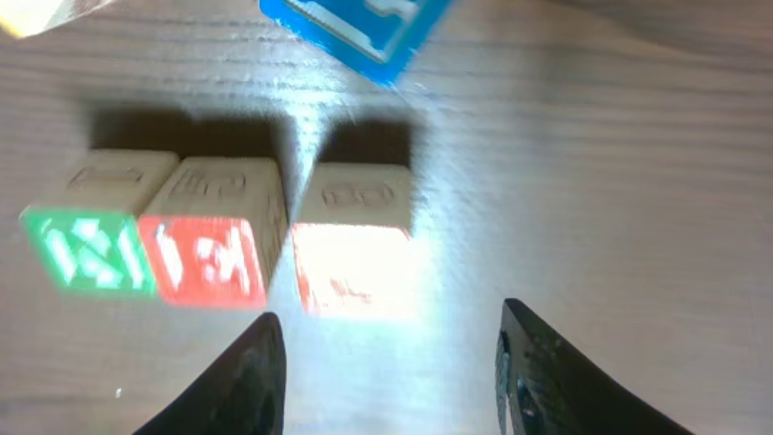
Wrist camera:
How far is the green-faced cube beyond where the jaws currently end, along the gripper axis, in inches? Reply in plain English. 1.2 inches ahead.
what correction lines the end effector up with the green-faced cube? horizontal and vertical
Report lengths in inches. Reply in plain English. Go 3.0 inches left and 0.5 inches up.
